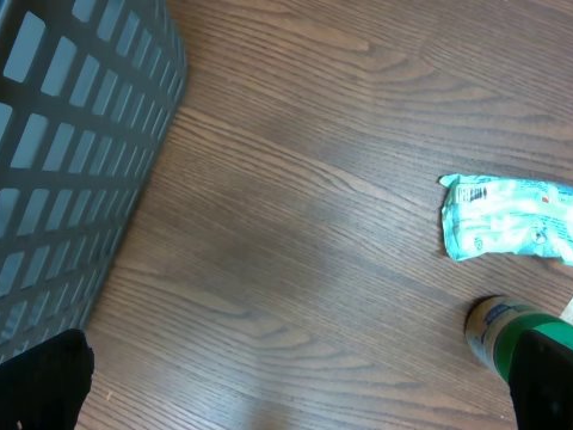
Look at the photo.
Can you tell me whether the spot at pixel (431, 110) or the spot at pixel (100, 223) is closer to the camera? the spot at pixel (100, 223)
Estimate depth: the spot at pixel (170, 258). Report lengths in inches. about 15.4 in
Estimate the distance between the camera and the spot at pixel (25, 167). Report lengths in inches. about 7.0 in
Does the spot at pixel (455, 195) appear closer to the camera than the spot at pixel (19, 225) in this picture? no
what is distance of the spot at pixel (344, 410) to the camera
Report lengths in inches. about 15.1 in
